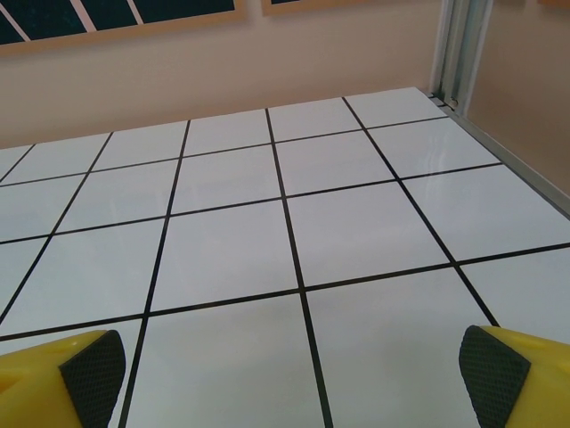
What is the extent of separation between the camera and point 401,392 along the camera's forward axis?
170 millimetres

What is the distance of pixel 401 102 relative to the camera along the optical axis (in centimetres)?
42.7

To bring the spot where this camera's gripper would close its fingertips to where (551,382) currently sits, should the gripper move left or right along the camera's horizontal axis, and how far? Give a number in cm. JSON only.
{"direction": "right", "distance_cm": 4.6}

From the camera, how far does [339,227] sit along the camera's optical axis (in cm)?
26.6

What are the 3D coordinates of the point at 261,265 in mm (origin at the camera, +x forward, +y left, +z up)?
(245, 16, -33)

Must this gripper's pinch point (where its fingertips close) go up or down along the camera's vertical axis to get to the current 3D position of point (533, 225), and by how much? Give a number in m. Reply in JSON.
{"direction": "up", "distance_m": 0.029}

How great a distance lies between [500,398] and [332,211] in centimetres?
20.9

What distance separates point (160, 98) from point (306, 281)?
13.33 inches

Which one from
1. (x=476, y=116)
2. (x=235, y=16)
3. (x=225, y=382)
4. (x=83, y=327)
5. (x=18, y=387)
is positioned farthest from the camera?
(x=476, y=116)

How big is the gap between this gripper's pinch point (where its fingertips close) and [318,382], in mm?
100

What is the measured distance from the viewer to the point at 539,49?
0.322 meters

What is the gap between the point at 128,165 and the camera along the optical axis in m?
0.375

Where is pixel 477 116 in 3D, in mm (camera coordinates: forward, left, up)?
(433, -240, 126)

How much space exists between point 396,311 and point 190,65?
37.5 cm

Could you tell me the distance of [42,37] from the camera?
39.0 centimetres

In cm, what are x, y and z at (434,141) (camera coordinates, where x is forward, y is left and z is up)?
(34.9, -14.9, 7.6)

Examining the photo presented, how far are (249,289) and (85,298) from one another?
0.374 ft

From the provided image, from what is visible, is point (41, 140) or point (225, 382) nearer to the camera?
point (225, 382)

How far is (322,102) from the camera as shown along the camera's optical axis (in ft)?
1.477

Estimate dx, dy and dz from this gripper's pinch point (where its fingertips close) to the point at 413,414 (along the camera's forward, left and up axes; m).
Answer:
(0.069, -0.058, -0.057)

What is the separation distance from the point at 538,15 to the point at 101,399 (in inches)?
16.98

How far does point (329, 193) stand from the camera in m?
0.301

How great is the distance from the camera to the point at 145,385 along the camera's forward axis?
0.186m

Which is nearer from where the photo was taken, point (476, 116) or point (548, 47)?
point (548, 47)

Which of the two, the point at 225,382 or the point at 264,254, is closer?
the point at 225,382

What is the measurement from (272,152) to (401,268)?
0.625ft

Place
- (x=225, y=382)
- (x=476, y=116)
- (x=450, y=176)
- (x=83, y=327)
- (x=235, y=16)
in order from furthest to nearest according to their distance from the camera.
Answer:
(x=476, y=116) → (x=235, y=16) → (x=450, y=176) → (x=83, y=327) → (x=225, y=382)
